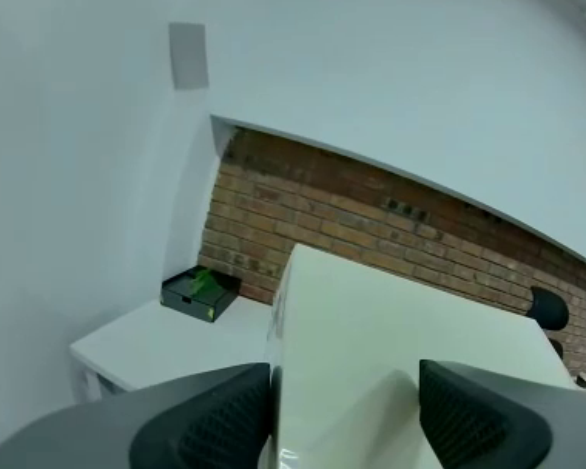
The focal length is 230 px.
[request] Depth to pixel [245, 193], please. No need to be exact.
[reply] Its depth is about 104 cm.
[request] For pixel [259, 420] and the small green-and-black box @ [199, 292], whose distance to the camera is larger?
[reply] the small green-and-black box @ [199, 292]
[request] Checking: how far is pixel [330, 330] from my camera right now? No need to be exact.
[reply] I'd say 10 cm.
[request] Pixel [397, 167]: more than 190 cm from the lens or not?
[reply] no
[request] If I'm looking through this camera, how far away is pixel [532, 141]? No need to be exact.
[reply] Depth: 63 cm.
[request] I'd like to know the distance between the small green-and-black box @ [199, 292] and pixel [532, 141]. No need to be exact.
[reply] 149 cm
